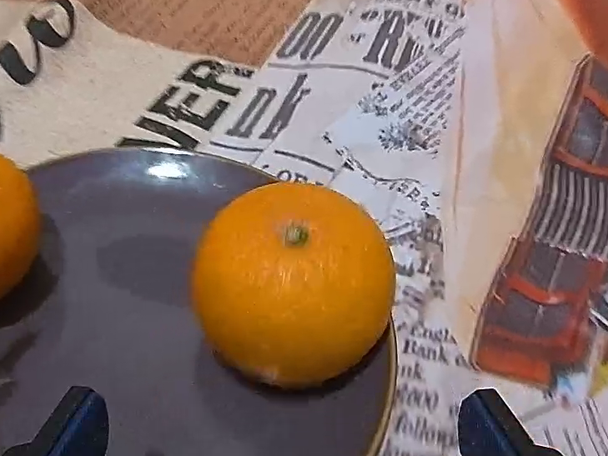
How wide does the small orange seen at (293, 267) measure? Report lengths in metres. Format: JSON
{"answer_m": 0.064}
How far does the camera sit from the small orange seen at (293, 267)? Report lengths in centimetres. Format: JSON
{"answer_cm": 15.1}
